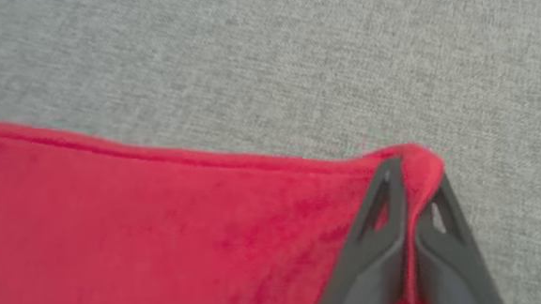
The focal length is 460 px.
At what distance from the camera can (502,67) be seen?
5.24 inches

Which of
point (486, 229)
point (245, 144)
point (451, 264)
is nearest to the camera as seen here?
point (451, 264)

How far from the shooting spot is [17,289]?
0.123 m

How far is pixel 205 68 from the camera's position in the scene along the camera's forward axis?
0.146 metres

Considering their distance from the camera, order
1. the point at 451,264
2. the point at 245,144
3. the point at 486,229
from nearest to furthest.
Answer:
the point at 451,264, the point at 486,229, the point at 245,144

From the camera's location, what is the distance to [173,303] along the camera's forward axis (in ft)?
0.376

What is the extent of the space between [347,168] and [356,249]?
4.5 centimetres

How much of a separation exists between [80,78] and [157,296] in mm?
71

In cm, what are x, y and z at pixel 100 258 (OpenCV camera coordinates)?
(-3.8, 2.5, 12.3)

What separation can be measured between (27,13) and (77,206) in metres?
0.073

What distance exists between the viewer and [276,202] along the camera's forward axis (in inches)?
4.74

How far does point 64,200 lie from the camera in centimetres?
13.1

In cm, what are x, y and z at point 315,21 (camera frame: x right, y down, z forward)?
(1.4, -4.2, 15.0)

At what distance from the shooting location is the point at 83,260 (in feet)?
0.404

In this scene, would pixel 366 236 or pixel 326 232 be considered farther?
pixel 326 232

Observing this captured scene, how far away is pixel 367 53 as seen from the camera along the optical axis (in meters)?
0.141

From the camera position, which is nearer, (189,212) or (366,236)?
(366,236)

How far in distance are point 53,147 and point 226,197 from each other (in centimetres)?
4.9

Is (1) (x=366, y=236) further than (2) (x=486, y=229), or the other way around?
(2) (x=486, y=229)

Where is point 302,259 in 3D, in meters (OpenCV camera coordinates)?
(0.008, 0.026, 0.112)

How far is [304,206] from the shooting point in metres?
0.118
